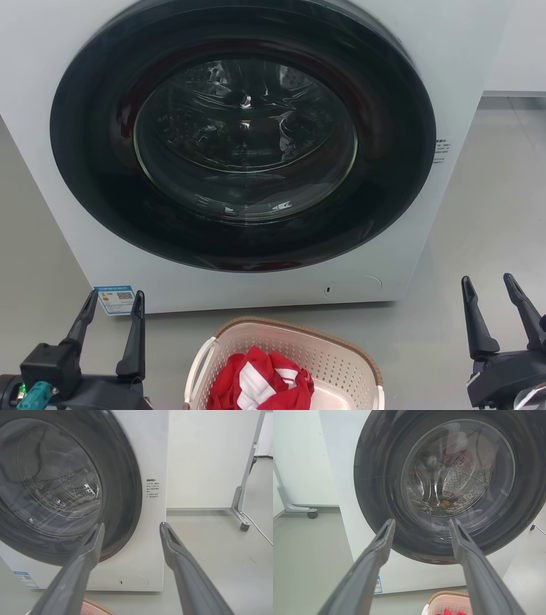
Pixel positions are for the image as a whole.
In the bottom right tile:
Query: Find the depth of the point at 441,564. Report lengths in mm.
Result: It's about 459 mm away.
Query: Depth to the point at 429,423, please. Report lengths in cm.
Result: The point at 429,423 sits about 27.9 cm away.
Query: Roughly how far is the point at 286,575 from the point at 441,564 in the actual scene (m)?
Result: Looks like 0.614 m.
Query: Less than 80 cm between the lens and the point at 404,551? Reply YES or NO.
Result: YES
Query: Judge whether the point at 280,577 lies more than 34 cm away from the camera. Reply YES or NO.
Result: YES
